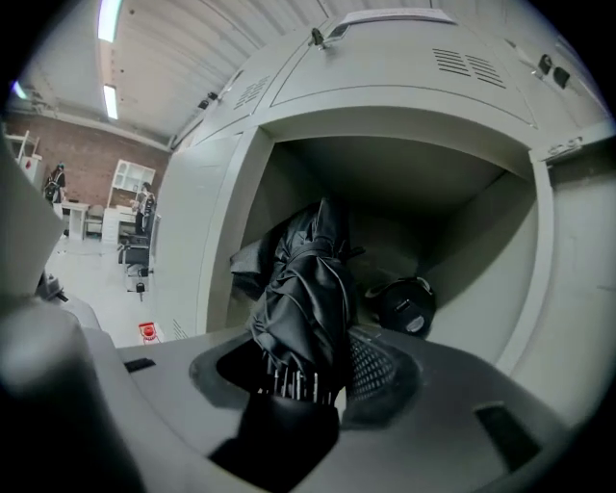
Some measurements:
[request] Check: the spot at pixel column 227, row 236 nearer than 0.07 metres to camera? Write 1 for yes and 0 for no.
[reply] 0
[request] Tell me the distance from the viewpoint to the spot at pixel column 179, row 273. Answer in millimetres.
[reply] 179 millimetres
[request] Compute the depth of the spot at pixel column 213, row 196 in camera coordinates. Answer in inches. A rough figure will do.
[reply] 6 inches
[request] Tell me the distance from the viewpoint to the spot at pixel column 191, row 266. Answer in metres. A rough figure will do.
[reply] 0.16 metres
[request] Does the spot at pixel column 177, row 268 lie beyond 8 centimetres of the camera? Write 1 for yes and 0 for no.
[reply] 1
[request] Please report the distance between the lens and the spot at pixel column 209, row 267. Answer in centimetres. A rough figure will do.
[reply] 15 centimetres
